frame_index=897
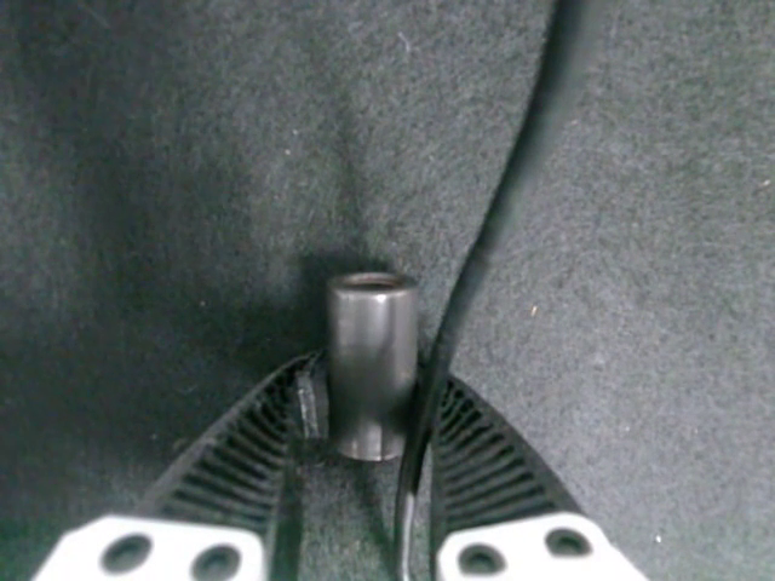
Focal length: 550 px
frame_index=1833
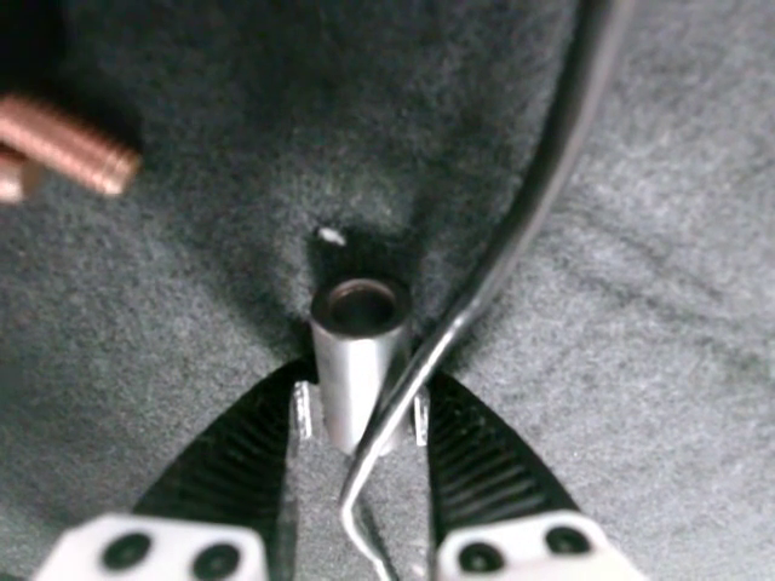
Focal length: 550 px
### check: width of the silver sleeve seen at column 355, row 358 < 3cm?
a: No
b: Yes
b

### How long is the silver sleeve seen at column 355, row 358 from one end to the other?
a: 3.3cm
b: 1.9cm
a

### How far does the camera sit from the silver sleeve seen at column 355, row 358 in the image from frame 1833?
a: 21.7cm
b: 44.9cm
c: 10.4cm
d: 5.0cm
c

